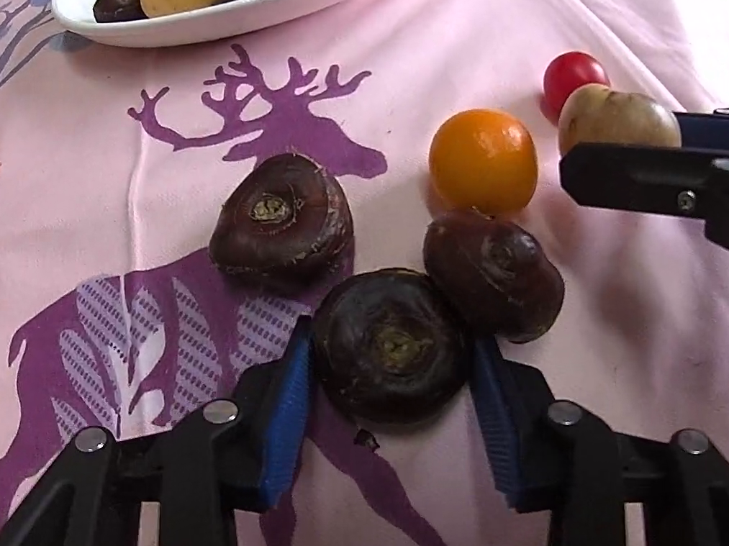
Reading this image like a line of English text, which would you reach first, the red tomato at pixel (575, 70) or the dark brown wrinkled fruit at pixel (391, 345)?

the dark brown wrinkled fruit

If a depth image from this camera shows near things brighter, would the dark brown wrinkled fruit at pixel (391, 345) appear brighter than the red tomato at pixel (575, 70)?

yes

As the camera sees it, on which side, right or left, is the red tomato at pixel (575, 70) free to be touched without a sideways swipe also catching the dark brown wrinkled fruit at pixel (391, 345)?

right

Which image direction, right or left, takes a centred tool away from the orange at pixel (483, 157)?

left

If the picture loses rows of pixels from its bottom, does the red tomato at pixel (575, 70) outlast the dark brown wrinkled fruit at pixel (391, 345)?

yes

